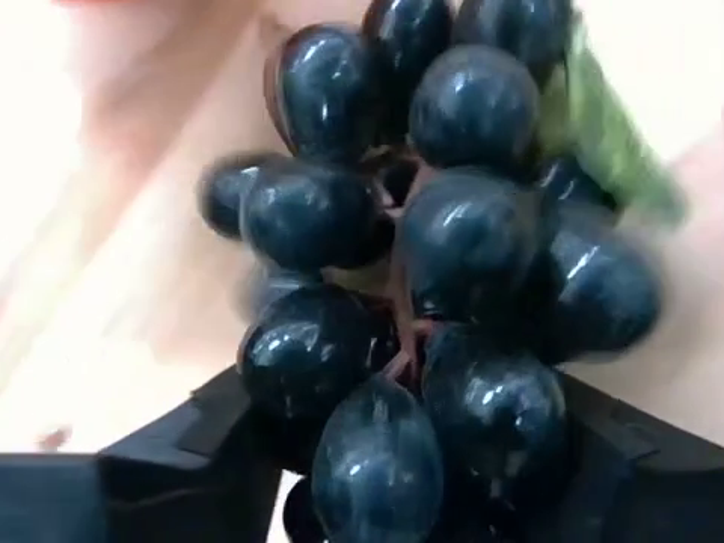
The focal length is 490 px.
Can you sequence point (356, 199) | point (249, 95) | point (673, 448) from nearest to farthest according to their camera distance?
point (673, 448) → point (356, 199) → point (249, 95)

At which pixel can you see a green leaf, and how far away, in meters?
(604, 127), 0.097 meters

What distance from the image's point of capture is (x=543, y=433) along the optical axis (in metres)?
0.068

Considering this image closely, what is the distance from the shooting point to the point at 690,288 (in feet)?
0.363

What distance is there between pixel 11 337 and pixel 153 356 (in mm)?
44

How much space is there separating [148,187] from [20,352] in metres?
0.065

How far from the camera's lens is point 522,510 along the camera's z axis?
0.073 meters

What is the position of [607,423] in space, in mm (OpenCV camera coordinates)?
(34, 21, 67)

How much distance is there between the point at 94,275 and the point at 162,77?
56mm

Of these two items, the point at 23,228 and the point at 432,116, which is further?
the point at 23,228

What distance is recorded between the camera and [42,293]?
0.134 m

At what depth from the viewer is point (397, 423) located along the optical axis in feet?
0.230

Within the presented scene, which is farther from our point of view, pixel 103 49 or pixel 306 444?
pixel 103 49

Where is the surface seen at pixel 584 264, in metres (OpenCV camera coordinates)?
(0.036, -0.001, 0.080)

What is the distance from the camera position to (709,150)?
10.7 centimetres

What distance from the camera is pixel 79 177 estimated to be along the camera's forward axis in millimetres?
126

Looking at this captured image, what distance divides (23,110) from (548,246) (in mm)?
132

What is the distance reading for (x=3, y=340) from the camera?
0.139m
